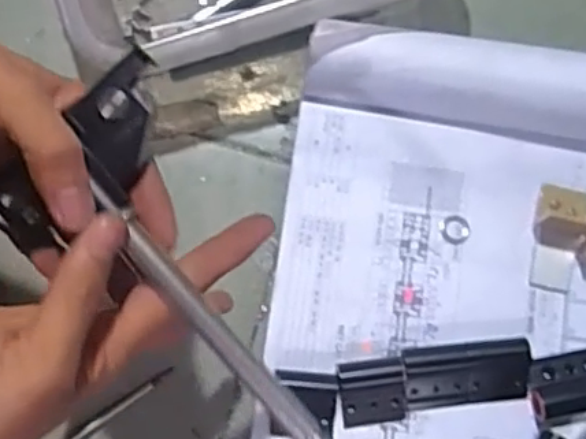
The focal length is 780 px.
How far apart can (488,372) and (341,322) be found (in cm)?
9.8

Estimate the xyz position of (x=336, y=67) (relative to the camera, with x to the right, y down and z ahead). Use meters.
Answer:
(0.028, -0.098, 0.495)

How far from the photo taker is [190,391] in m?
0.49

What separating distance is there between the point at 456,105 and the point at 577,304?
0.498ft

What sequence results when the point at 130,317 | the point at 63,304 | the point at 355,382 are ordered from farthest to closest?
the point at 355,382
the point at 130,317
the point at 63,304

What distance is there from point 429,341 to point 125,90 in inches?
10.32

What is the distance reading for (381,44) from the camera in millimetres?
494

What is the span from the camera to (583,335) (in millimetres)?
496

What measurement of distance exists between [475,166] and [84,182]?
0.964 feet

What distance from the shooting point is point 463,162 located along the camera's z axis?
1.689ft

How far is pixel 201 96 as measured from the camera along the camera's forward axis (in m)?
0.54

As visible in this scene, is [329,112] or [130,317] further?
[329,112]

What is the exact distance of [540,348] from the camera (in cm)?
49.5

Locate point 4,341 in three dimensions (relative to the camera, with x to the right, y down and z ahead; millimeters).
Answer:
(-103, 44, 283)

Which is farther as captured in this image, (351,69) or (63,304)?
(351,69)

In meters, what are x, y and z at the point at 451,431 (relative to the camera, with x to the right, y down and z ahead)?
(0.100, 0.133, 0.486)

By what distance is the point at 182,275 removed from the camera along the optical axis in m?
0.32

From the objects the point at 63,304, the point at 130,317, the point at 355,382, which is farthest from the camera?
the point at 355,382

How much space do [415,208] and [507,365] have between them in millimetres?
116

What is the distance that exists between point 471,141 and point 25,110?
1.015ft

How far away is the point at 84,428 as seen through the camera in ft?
1.59

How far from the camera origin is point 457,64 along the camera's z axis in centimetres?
49.5

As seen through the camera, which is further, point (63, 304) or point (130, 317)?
point (130, 317)
